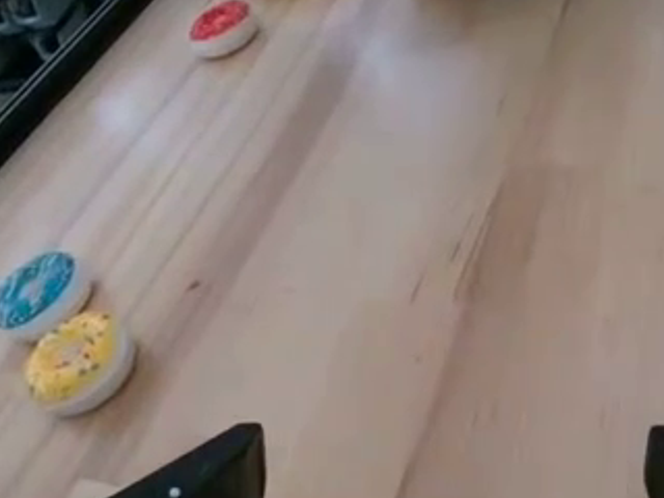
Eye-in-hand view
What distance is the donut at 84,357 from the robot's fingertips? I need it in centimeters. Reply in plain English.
Distance from the claw tips to the donut at 84,357 is estimated at 21.2cm.
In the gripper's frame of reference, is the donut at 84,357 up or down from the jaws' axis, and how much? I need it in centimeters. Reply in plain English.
In the end effector's frame, the vertical correction needed to align with the donut at 84,357 is 4.2cm down.
